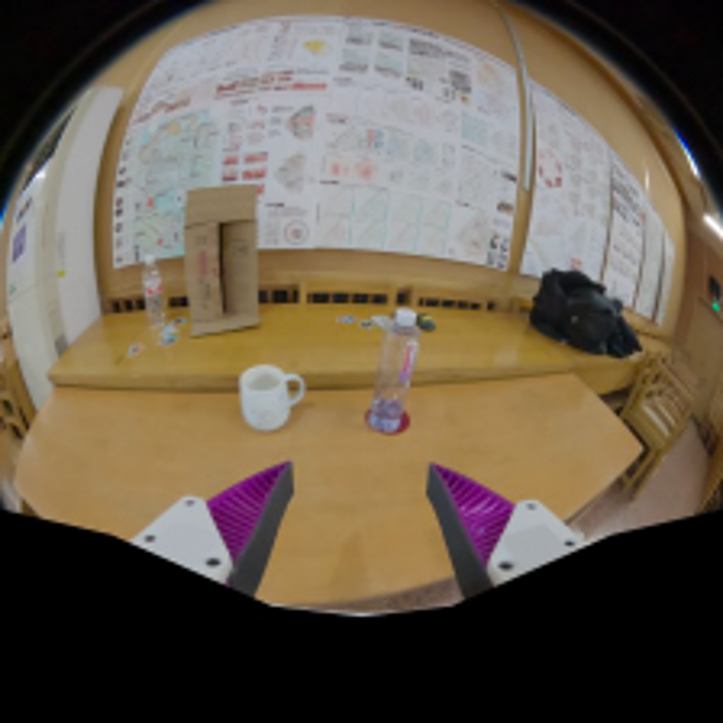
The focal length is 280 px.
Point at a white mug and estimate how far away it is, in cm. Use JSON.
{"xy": [266, 401], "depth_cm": 45.5}
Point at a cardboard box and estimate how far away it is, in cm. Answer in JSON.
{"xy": [221, 253], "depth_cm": 72.1}
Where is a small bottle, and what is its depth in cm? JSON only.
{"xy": [401, 346], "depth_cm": 43.5}
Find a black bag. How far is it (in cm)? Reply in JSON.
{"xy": [572, 311], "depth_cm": 84.2}
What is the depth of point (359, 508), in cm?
38.5
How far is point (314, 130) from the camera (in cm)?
69.3
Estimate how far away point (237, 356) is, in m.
0.621
